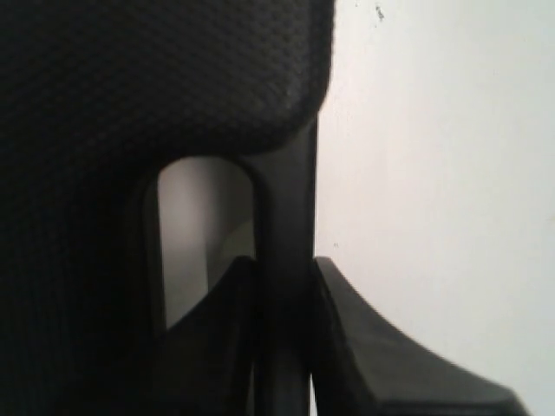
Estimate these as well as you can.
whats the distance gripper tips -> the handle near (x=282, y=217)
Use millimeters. 35 mm
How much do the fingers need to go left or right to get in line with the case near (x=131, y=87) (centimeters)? Left by 2.8 cm
